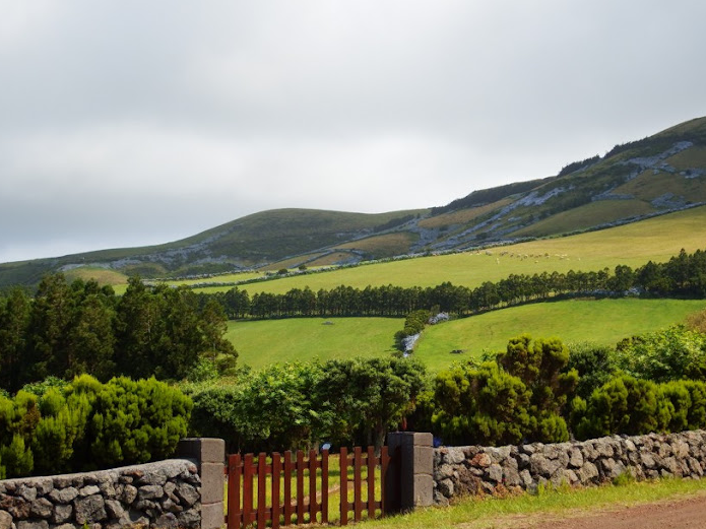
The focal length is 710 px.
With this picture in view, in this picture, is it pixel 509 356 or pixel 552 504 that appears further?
pixel 509 356

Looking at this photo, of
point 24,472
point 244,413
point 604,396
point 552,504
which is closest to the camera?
point 24,472

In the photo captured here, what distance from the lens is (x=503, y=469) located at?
16.0 m

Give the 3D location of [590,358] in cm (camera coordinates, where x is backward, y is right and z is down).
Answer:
(-3719, 1233, 491)

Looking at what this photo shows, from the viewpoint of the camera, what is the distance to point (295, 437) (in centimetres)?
3220

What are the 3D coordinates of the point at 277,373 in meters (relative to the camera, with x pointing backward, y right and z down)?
(-33.98, -3.61, 5.22)

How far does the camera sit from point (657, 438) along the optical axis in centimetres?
1878

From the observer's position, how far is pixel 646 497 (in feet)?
52.9

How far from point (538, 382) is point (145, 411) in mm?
11840

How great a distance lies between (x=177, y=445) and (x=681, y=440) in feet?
44.5

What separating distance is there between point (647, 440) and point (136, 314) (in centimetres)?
5024

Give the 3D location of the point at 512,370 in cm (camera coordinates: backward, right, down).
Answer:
(-2062, 460, 305)

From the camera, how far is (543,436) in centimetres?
1769

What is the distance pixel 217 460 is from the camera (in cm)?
1301

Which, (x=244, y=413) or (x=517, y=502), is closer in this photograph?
(x=517, y=502)

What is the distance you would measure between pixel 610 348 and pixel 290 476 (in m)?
29.5

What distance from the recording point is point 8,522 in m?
11.2

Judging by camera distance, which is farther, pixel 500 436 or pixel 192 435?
pixel 192 435

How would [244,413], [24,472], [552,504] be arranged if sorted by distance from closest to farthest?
[24,472] < [552,504] < [244,413]

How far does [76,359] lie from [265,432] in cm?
3273

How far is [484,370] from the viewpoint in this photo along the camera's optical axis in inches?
736

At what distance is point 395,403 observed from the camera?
31368 mm

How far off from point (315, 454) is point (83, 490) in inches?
163
